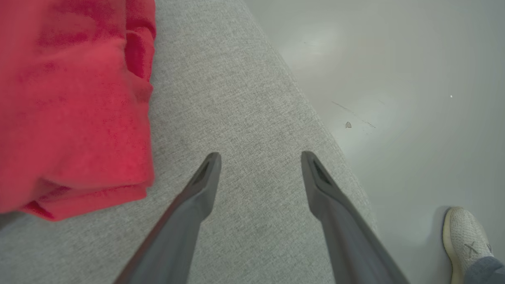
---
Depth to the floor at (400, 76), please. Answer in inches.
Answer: 9.3 in
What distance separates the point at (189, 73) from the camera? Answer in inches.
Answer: 5.6 in
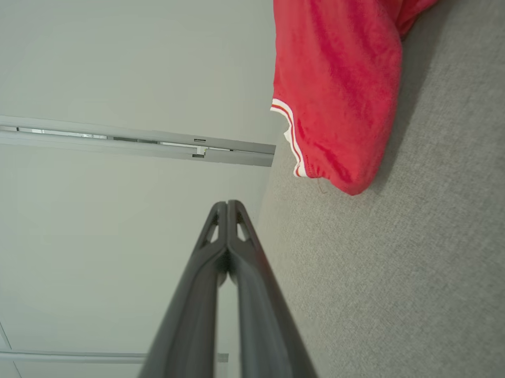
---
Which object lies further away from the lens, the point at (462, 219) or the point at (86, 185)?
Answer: the point at (86, 185)
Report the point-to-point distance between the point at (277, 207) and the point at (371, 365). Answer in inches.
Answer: 6.4 in
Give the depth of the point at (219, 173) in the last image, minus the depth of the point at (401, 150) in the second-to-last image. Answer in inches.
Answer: 13.1 in
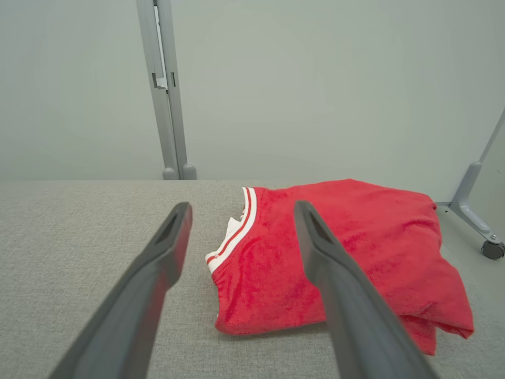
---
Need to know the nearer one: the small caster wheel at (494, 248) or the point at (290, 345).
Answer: the point at (290, 345)
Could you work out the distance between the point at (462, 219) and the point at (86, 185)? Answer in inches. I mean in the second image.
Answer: 21.5 in
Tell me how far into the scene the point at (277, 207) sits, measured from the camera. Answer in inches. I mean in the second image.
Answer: 11.7 in
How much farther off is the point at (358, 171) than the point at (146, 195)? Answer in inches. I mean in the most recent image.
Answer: 17.2 in
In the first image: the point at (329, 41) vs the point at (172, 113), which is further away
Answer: the point at (329, 41)
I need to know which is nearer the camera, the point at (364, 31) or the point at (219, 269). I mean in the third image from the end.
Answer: the point at (219, 269)
